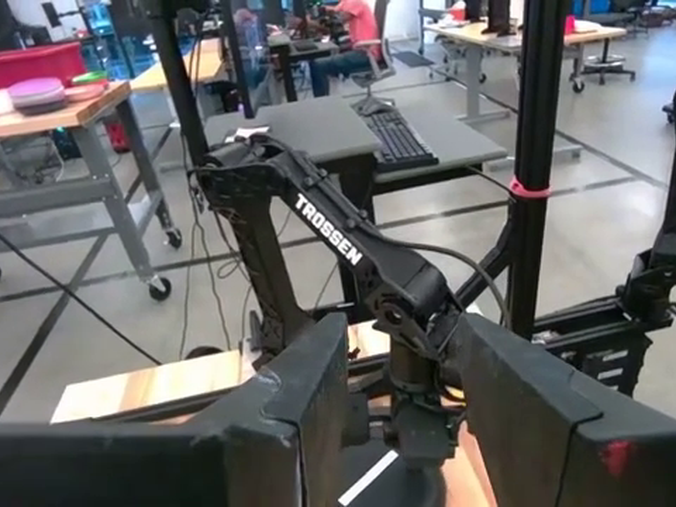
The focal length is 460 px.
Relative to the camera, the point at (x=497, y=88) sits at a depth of 4.71 m.
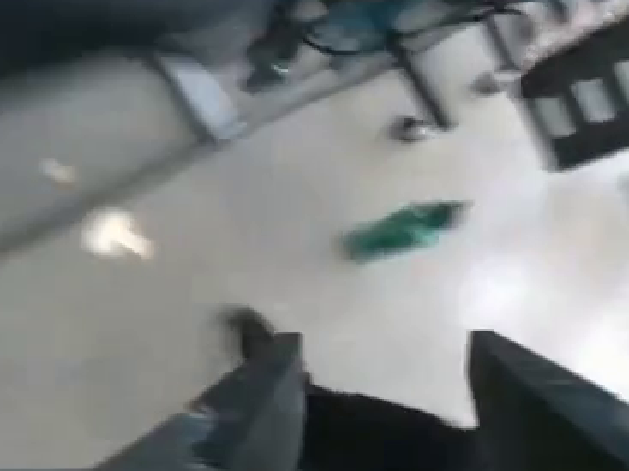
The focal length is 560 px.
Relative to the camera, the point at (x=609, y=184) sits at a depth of 2.24 m.
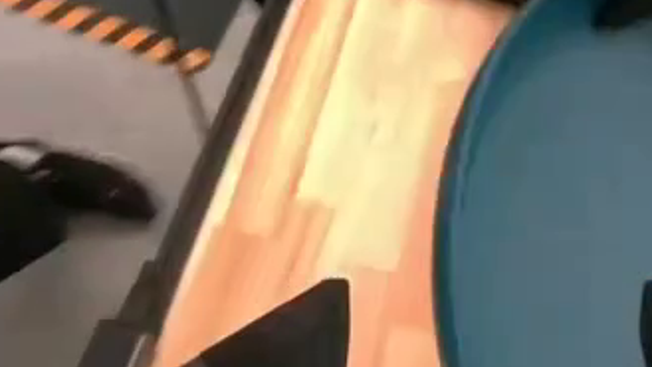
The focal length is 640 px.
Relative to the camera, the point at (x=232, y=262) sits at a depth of 0.44 m.
